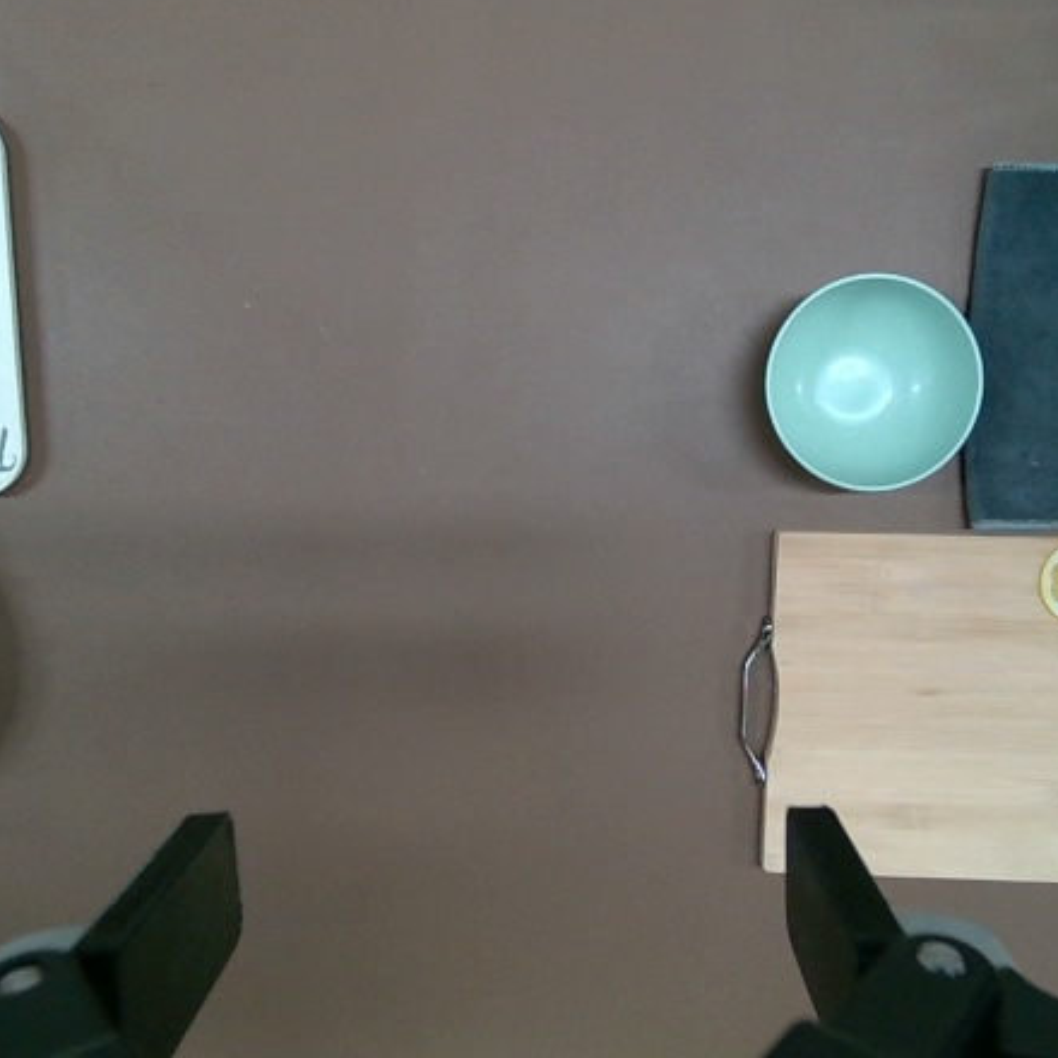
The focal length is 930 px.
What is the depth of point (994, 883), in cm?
63.8
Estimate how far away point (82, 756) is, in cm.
65.7
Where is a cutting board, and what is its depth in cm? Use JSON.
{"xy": [946, 715], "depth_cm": 62.6}
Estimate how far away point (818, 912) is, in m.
0.127
